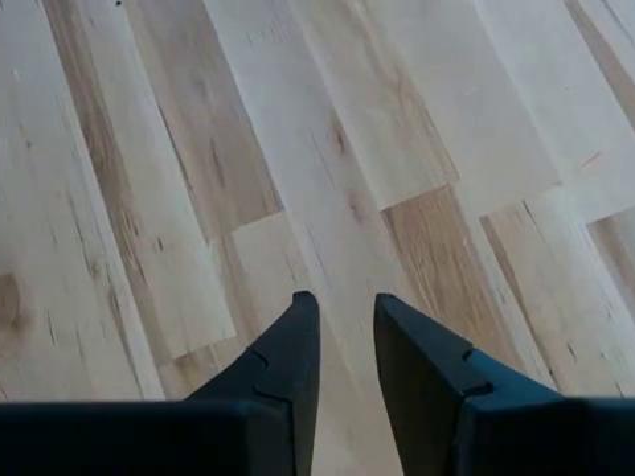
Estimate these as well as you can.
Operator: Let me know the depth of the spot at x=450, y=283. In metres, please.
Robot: 0.210 metres
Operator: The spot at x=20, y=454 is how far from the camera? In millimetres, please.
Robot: 35 millimetres
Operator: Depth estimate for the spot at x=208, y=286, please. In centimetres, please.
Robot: 21.6 centimetres
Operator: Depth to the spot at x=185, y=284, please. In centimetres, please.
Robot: 21.6 centimetres
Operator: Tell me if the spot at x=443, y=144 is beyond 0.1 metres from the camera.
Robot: yes
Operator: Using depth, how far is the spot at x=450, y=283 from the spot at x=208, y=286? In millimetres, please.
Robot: 120 millimetres
